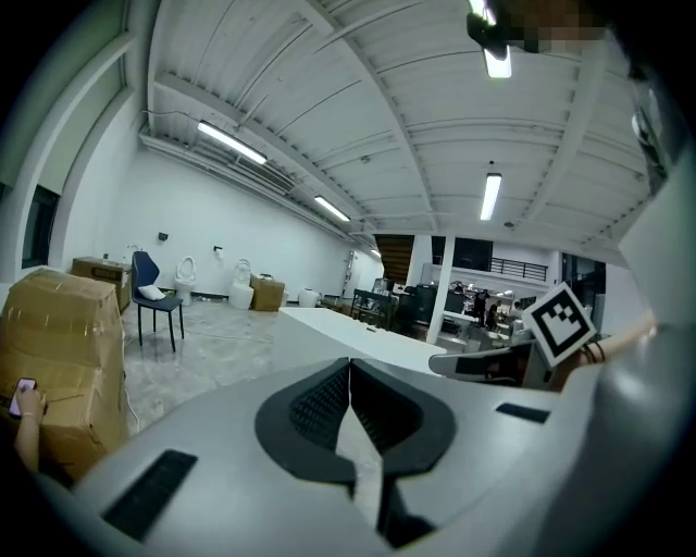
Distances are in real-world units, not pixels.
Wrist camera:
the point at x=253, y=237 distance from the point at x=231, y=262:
82.3 centimetres
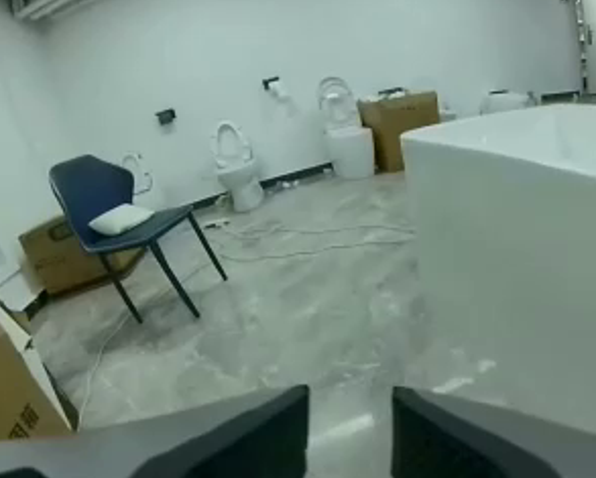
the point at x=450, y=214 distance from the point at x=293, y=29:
319.5 centimetres
